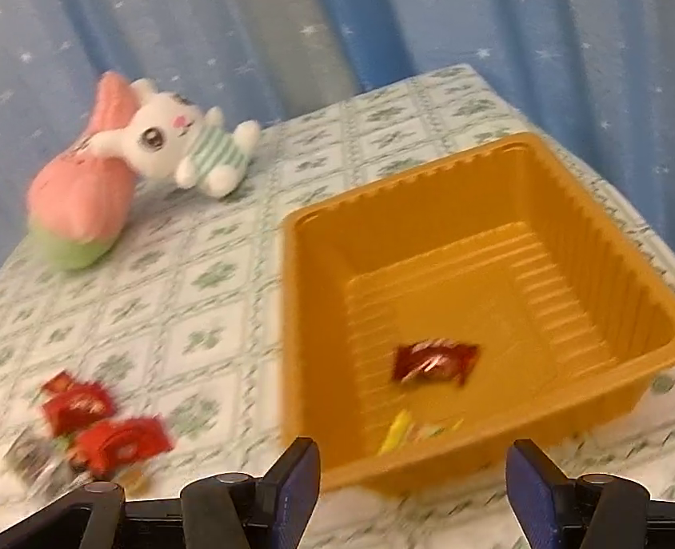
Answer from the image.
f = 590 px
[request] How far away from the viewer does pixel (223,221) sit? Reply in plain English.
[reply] Maybe 66 cm.
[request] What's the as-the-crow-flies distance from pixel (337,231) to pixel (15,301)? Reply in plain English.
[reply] Looks like 51 cm.
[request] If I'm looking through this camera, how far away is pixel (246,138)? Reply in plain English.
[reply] 72 cm or so.
